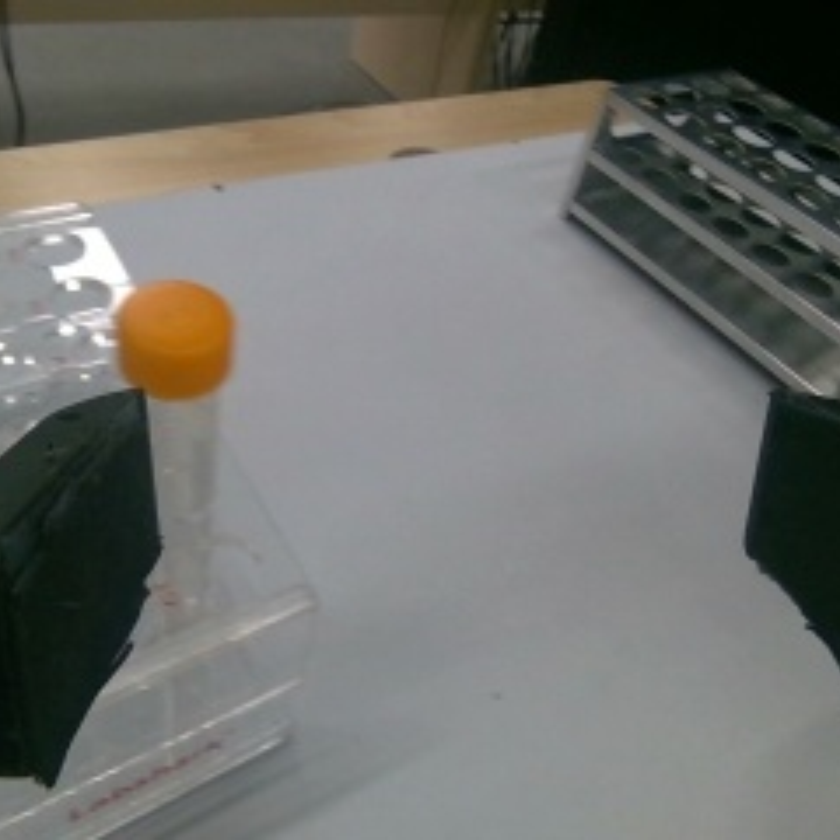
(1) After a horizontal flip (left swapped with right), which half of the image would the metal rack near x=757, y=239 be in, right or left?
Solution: left
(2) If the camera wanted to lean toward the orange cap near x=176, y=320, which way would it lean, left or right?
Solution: left
